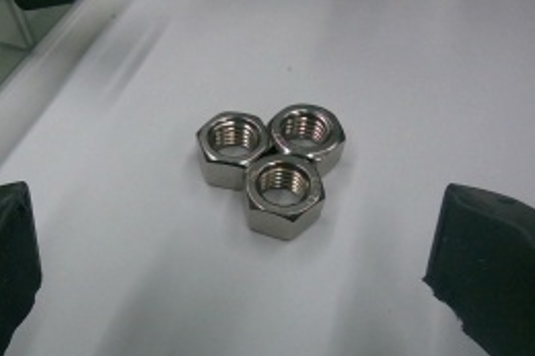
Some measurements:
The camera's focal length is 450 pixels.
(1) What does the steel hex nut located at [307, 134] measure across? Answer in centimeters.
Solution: 2 centimeters
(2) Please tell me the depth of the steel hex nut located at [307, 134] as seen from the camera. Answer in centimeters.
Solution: 14 centimeters
